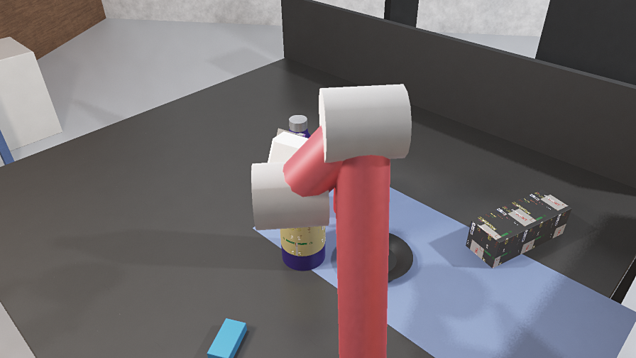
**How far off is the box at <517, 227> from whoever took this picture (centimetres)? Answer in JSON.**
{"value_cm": 93.9}

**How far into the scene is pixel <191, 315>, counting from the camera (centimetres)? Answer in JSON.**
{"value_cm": 86.6}

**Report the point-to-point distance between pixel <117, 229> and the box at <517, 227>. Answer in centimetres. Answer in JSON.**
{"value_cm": 82.9}

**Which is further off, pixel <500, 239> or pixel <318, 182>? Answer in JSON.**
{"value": "pixel <500, 239>"}

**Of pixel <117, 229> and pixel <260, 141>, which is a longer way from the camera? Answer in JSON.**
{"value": "pixel <260, 141>"}

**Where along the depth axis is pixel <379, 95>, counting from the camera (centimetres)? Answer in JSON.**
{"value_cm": 40.6}

